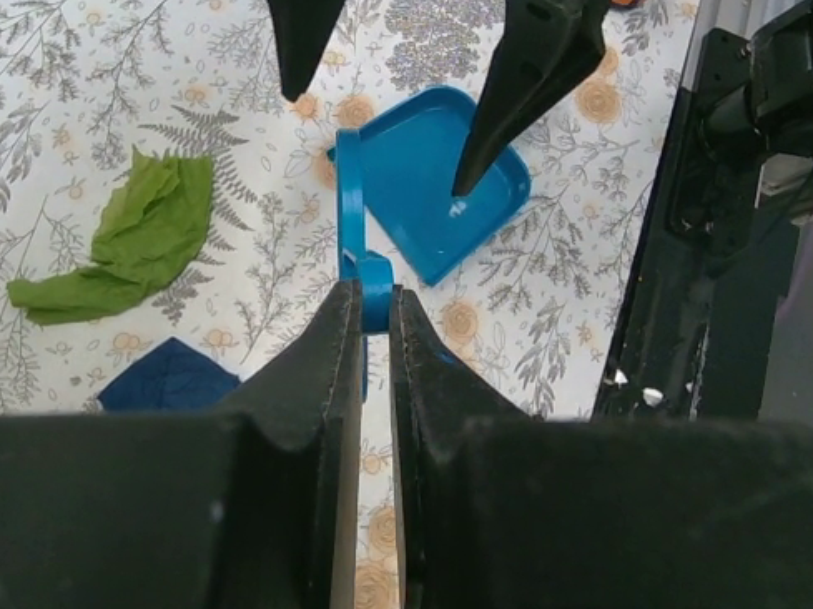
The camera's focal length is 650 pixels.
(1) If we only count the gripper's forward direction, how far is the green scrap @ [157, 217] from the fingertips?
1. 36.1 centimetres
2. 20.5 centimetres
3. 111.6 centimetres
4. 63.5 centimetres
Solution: 2
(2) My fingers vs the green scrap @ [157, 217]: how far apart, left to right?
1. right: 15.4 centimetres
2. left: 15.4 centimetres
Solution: 2
